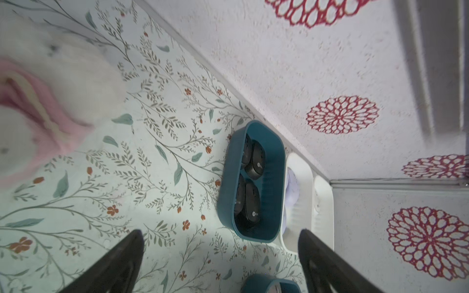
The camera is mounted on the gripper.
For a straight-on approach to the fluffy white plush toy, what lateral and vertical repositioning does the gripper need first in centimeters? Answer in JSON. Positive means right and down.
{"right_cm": -15, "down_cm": -6}
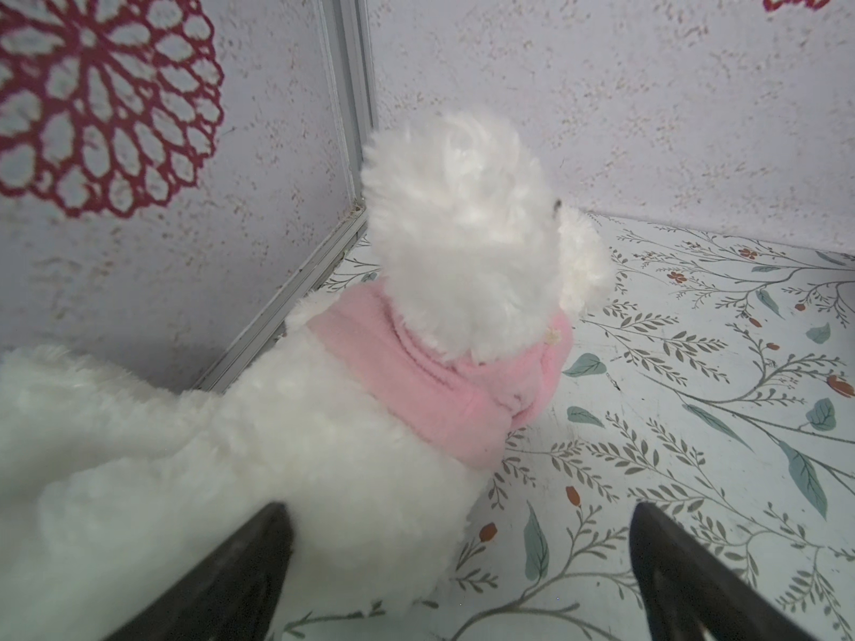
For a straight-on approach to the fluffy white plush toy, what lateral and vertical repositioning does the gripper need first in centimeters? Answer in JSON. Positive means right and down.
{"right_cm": -4, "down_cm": -2}
